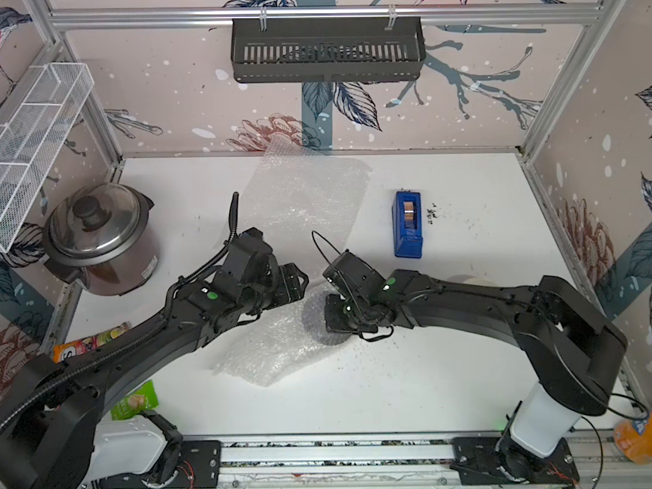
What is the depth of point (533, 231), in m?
1.070
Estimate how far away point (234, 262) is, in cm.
65.5
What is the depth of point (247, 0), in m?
0.954
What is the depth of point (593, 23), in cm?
95.0
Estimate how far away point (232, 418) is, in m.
0.812
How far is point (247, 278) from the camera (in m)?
0.667
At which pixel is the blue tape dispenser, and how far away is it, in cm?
(406, 210), 101.9 cm
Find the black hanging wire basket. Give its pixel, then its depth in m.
(284, 53), 1.083 m
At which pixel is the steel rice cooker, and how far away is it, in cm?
(100, 237), 87.0 cm
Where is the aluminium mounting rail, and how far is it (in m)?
(280, 465), 0.761 m
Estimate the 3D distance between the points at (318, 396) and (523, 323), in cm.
47.9
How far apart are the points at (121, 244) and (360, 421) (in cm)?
56.4
